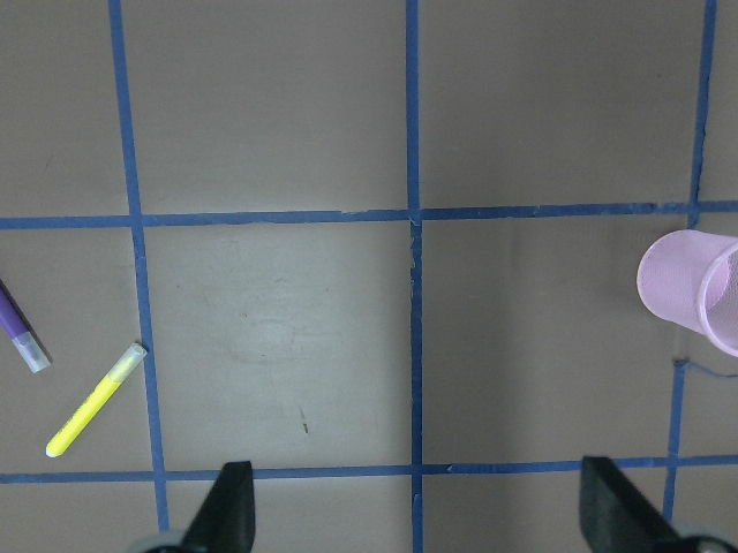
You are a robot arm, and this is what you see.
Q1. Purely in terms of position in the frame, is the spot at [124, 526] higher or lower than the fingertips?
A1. lower

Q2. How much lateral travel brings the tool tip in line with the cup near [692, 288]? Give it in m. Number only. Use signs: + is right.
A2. 0.218

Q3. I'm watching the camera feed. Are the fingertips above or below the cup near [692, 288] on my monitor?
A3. below

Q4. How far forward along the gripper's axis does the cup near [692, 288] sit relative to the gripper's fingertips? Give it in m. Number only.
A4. 0.233

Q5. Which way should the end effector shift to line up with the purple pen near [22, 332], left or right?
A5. left

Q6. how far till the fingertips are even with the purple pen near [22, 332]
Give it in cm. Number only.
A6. 30.7

